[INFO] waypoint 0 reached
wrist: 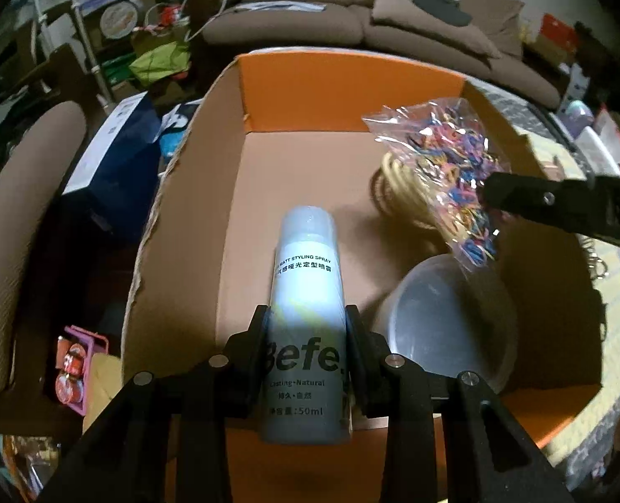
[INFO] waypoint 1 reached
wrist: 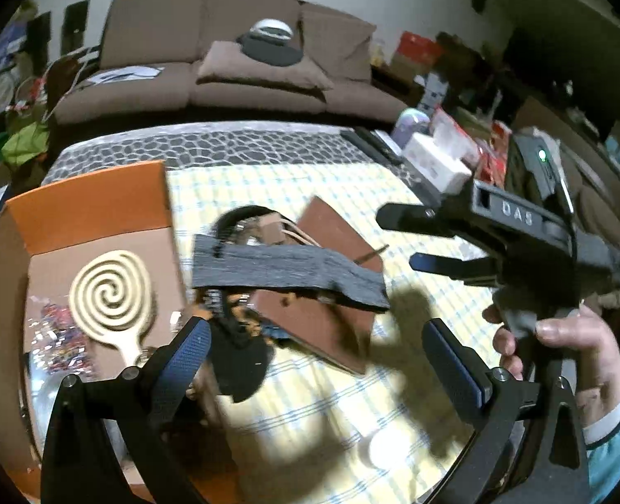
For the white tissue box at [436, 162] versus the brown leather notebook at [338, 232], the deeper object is the white tissue box.
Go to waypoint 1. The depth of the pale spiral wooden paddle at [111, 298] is 17.5 centimetres.
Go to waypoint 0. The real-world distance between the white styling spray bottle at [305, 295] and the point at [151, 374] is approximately 6.8 centimetres.
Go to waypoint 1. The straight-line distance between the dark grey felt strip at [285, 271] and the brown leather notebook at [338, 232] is 11.1 centimetres.
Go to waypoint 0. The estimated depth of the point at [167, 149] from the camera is 60.9 centimetres.
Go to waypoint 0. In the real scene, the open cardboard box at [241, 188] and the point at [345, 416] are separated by 19.4 centimetres, point to point.
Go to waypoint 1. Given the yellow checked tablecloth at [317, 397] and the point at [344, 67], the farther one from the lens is the point at [344, 67].
